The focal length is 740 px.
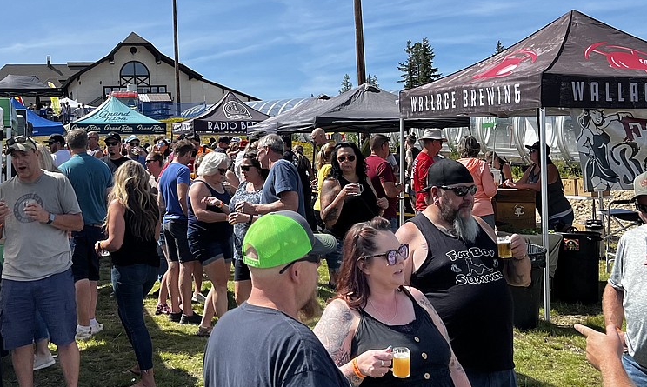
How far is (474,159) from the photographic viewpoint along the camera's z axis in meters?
7.37

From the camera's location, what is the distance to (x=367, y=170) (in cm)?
877

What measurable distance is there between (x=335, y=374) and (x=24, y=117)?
1292 centimetres

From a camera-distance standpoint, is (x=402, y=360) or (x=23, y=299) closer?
(x=402, y=360)

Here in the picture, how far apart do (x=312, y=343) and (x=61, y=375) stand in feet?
16.2

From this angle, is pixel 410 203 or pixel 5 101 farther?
pixel 410 203

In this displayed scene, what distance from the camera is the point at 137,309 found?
5.48 metres

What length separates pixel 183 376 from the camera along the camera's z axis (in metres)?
6.07

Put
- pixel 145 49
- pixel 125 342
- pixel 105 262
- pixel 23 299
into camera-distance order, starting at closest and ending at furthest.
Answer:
pixel 23 299 < pixel 125 342 < pixel 105 262 < pixel 145 49

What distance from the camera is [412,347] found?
252cm

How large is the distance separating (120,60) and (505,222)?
60.8 metres

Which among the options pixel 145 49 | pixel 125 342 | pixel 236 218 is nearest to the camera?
pixel 236 218

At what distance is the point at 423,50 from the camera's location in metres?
72.7

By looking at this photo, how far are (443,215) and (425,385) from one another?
1.06 m

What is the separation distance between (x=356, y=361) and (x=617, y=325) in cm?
163

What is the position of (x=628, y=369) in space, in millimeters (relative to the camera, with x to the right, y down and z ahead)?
(1426, 823, 3466)

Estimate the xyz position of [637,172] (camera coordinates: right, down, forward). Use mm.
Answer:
(3138, -206, 7473)

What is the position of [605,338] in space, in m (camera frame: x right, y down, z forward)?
(0.86, 0.45, 2.27)

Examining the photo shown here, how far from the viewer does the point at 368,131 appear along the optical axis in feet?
49.9

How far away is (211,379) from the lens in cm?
199

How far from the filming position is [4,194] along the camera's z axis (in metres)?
5.02

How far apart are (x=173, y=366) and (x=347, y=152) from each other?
2544 millimetres
